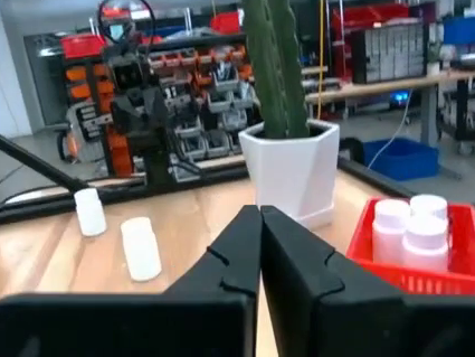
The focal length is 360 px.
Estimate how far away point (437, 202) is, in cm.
39.0
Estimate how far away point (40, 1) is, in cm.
484.0
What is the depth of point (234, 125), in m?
2.456
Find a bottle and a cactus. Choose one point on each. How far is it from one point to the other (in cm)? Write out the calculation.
Bottle: pixel (392, 210), depth ~ 38.3 cm
Cactus: pixel (268, 22), depth ~ 46.1 cm
Offset in the image plane ~ 25.8 cm
Depth offset = 46.1 - 38.3 = 7.8 cm
Total distance = sqrt(offset in the image plane**2 + depth offset**2) = sqrt(25.8**2 + 7.8**2) = 27.0 cm
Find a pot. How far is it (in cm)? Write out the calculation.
Location: (293, 162)
Edges: (249, 174), (335, 174)
Size in pixels = 335 - 249 = 86 px
Actual size ~ 12.0 cm
Distance from the camera = focal length * actual size / size in pixels = 360 * 12.0 / 86 = 50.2 cm
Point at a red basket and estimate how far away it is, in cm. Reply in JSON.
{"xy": [462, 251], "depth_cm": 37.2}
